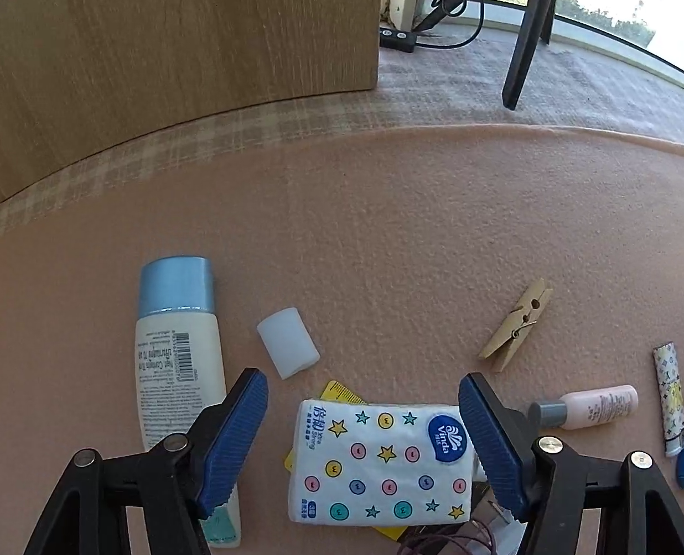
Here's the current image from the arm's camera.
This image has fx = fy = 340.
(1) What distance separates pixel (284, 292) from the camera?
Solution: Maybe 0.176 m.
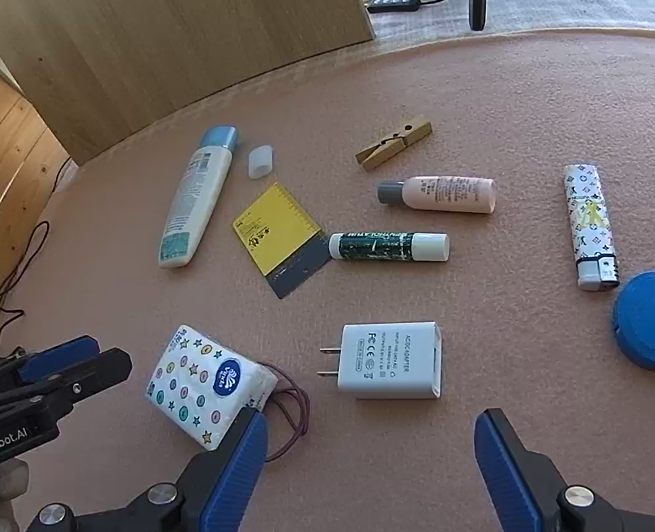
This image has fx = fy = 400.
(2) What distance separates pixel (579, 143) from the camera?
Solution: Maybe 0.222 m.
